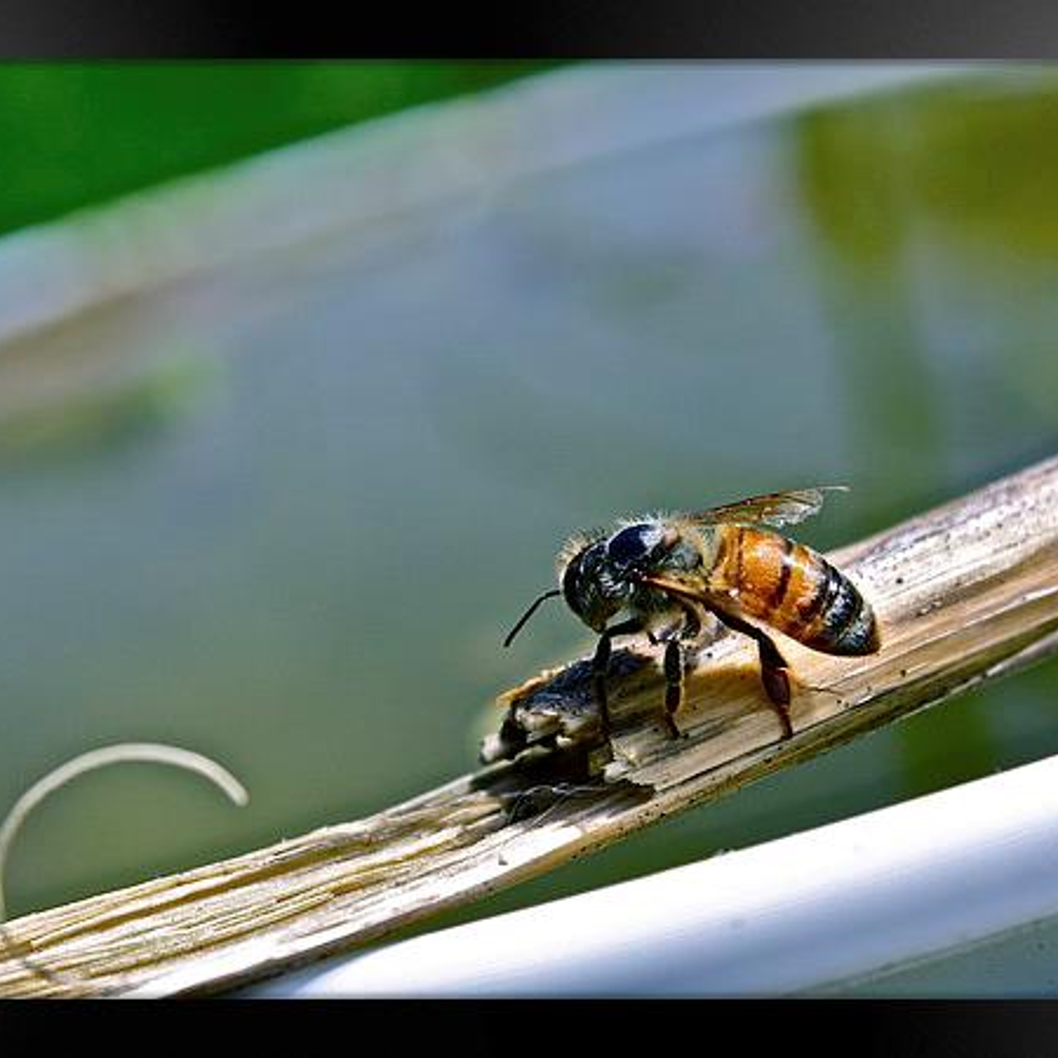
- What is the Euclidean distance between the spot at (88, 245) and the honey bee at (713, 584)? Answer in cm. Format: JSON
- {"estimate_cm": 4.0}
- What is the Euclidean distance between the spot at (856, 859) and the spot at (365, 539)? Answer in cm. Format: JSON
- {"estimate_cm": 3.2}
- What depth does the camera see the honey bee at (713, 584) at? Answer in cm. Format: JSON
- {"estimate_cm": 8.0}
- Which is at a greater distance from the camera, the spot at (856, 859) or the spot at (365, 539)? Format: JSON
- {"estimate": "spot at (365, 539)"}
- How far does the spot at (88, 245) lie from the point of view of this shot? Answer in cm. Format: JSON
- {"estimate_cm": 10.2}
